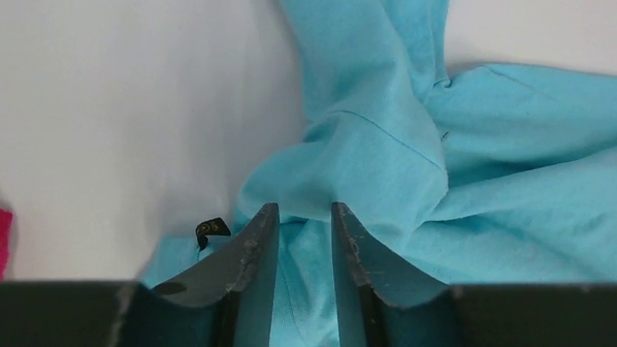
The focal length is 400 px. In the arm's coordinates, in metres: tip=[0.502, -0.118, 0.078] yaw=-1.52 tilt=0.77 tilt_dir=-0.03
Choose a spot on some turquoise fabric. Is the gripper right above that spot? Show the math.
Turquoise fabric: pixel (491, 172)
Spot straight below the gripper: (300, 204)
Offset right in the image ~ 0.105 m
Offset up in the image ~ 0.005 m
Image right, in the arm's axes = (cos(yaw), sin(yaw)) = (cos(-1.52), sin(-1.52)) = (0.051, -0.999)
Image up, in the arm's axes = (-sin(yaw), cos(yaw)) = (0.999, 0.051)
Move = offset right * image right + offset up * image up = 0.105 * (0.051, -0.999) + 0.005 * (0.999, 0.051) = (0.010, -0.105) m
New position = tip + move = (0.502, -0.118) + (0.010, -0.105) = (0.512, -0.223) m
Distance to move = sqrt(0.010**2 + (-0.105)**2) = 0.105 m
Lined up (within 0.02 m)? 0.105 >= 0.02, so no
